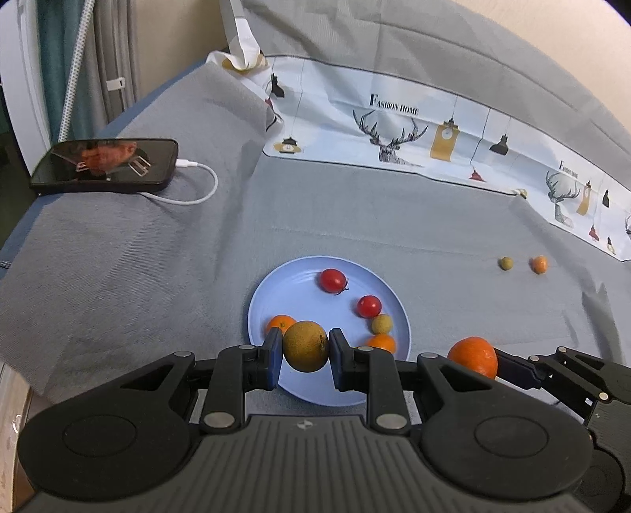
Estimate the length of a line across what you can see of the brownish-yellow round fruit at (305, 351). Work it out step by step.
True span ≈ 2.4 cm
Edges: (305, 321), (305, 372)
Apparent span = 372 - 321 = 51 px
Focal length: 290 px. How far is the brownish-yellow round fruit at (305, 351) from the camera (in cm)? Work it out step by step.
Depth = focal length · true span / apparent span = 290 · 2.4 / 51 = 13.6 cm
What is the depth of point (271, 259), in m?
0.41
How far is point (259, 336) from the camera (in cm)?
32.3
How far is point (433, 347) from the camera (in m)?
0.37
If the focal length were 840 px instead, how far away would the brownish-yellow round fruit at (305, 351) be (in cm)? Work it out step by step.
Depth = focal length · true span / apparent span = 840 · 2.4 / 51 = 39.5 cm
